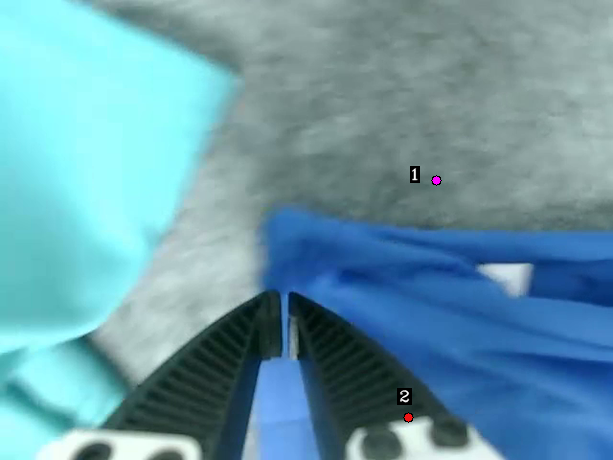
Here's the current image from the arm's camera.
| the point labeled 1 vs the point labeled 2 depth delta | 5 cm |
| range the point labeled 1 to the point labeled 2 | 8 cm |
